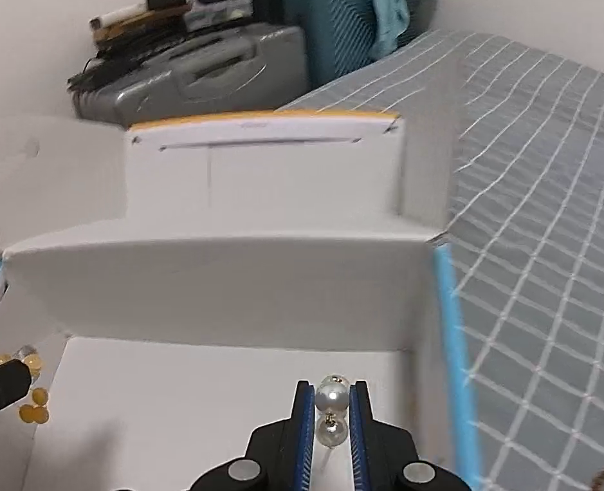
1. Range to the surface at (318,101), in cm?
Its depth is about 72.8cm.
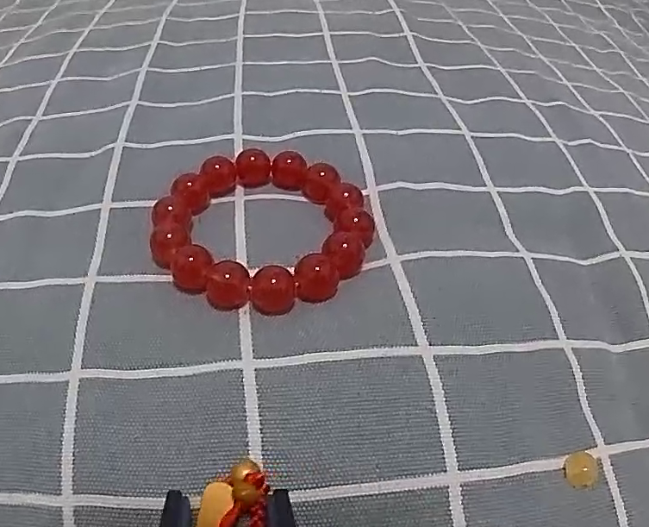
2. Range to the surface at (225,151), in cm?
Its depth is about 20.8cm.
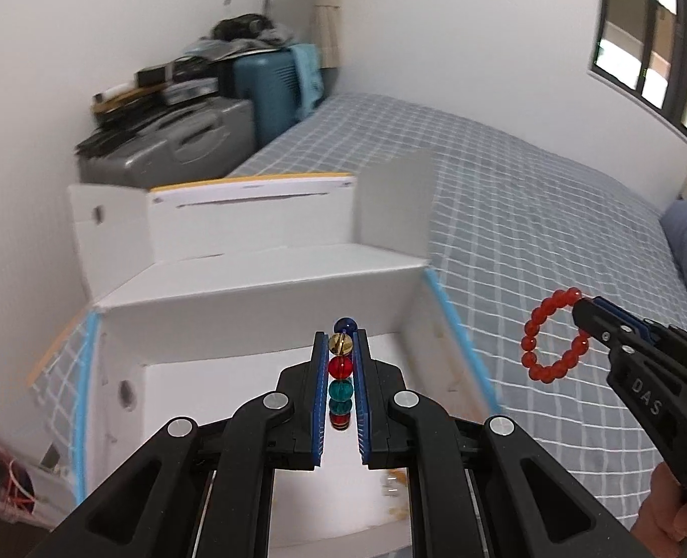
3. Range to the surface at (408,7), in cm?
Its depth is about 77.1cm.
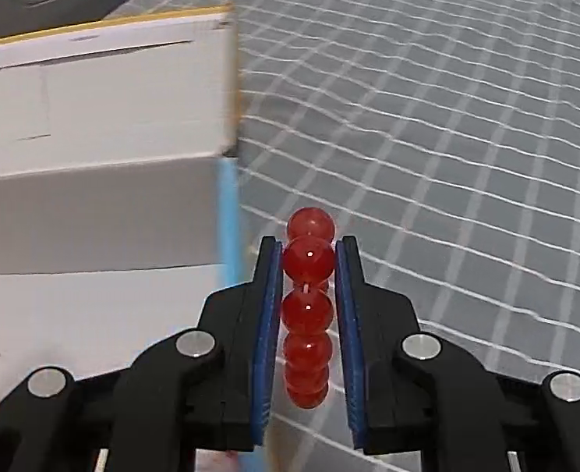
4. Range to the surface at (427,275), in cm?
Its depth is about 36.2cm.
